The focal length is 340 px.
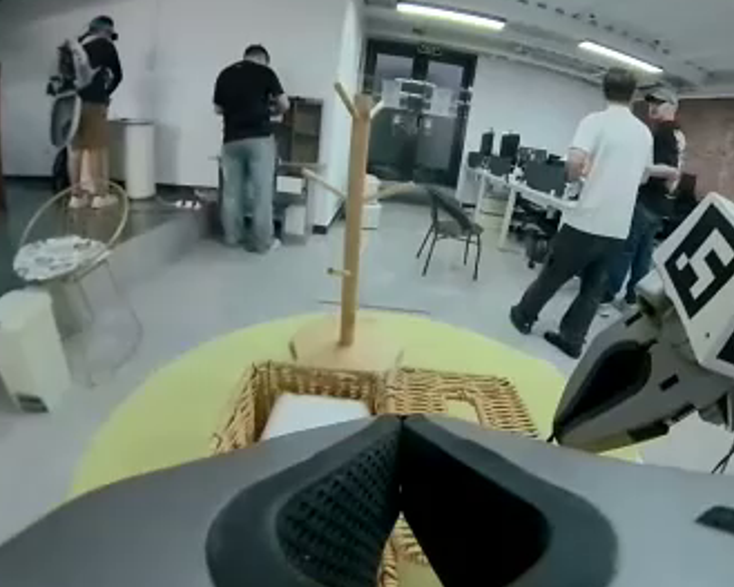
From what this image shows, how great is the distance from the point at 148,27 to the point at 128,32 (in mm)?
250

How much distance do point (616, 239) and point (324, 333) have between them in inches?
67.39

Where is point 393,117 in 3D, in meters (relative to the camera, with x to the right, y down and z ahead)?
(0.372, -2.618, 4.570)

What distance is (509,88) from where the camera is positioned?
4.121 metres

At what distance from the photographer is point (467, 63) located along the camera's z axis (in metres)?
4.151

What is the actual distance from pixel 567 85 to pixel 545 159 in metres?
2.342

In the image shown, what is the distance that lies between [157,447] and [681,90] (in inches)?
257.02

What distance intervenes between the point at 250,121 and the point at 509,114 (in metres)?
3.855

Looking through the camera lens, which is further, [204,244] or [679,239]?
[204,244]

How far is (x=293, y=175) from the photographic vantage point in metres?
2.708

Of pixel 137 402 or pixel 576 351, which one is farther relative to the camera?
pixel 576 351

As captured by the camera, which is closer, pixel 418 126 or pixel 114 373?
pixel 114 373

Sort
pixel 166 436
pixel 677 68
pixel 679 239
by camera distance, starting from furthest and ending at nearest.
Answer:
1. pixel 677 68
2. pixel 166 436
3. pixel 679 239

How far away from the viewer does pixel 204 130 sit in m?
2.910

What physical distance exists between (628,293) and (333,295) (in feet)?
7.701

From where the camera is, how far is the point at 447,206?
2.441 m

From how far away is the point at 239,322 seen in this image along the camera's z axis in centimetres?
183.6

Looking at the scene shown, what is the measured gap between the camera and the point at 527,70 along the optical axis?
3.985 m

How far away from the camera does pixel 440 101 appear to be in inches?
174.64

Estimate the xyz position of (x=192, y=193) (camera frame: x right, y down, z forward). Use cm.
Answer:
(-177.0, -97.3, 312.9)

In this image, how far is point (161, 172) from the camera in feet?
10.140

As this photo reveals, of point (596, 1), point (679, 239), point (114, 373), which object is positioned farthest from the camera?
point (596, 1)

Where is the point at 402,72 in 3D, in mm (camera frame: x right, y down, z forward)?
(483, -3223, 4272)
